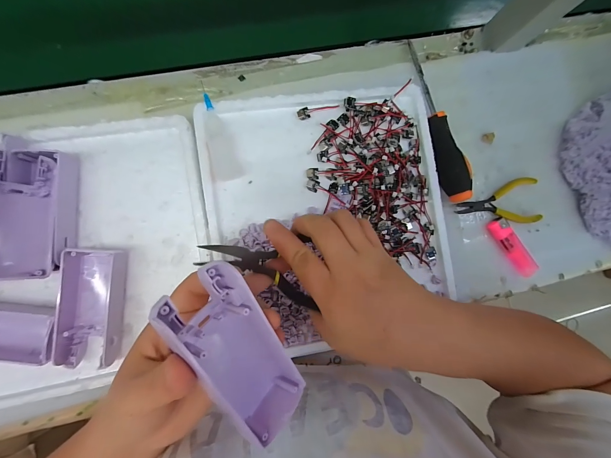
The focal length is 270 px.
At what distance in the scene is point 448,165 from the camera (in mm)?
301

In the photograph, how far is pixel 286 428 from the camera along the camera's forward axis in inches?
7.36

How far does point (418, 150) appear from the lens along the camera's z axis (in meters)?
0.307

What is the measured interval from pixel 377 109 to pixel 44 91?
356 mm

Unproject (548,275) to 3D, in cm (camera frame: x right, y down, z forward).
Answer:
(30.1, 5.8, 33.3)

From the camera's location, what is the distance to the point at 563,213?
33.1 centimetres

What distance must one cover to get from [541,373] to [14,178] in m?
0.489

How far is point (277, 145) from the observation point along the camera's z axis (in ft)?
0.956

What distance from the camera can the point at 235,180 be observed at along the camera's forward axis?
0.285 meters

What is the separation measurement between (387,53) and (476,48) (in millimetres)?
116

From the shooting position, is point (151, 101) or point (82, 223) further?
point (151, 101)

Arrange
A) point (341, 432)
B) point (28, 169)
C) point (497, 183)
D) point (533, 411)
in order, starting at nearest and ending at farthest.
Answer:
point (341, 432), point (533, 411), point (28, 169), point (497, 183)

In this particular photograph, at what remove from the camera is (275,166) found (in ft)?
0.956

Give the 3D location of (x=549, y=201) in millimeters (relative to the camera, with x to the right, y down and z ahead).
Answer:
(300, -34, 330)

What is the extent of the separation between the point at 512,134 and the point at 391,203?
0.611ft

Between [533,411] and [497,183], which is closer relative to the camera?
[533,411]

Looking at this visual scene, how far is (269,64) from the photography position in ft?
1.025

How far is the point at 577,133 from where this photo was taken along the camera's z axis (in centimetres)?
32.9

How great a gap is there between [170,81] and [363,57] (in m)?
0.227

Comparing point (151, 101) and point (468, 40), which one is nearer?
point (151, 101)

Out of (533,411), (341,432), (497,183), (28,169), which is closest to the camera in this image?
(341,432)

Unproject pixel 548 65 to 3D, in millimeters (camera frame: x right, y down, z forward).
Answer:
(286, -193, 316)

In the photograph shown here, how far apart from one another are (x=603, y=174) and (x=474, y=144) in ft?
0.511
